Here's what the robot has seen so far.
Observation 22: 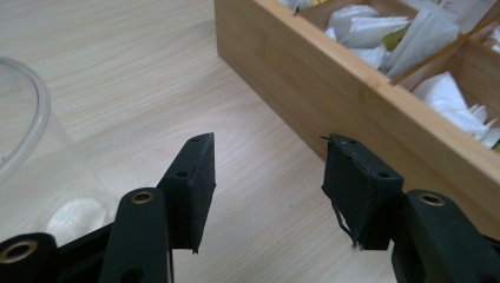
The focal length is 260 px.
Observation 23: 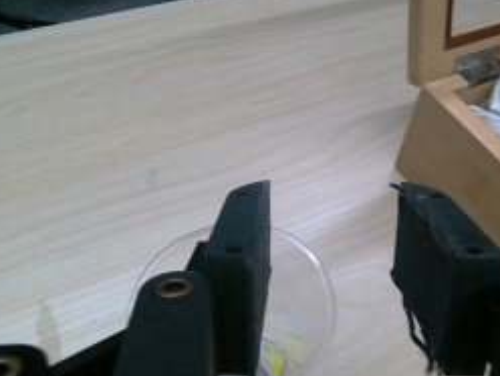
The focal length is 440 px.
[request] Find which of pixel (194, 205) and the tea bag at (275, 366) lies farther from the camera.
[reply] Pixel (194, 205).
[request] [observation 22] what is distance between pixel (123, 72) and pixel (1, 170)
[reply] Roughly 113 millimeters.
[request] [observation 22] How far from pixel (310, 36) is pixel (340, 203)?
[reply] Roughly 94 millimeters.
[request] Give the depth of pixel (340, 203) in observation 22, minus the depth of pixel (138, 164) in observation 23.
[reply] -233 millimeters.
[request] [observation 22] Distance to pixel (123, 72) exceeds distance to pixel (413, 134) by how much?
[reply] Roughly 115 millimeters.
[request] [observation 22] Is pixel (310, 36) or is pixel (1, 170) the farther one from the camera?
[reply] Pixel (1, 170).
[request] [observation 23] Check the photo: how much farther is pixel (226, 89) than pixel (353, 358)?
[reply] Roughly 144 millimeters.
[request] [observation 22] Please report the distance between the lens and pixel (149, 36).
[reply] Roughly 260 millimeters.
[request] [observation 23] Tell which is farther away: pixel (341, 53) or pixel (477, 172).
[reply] Pixel (341, 53).
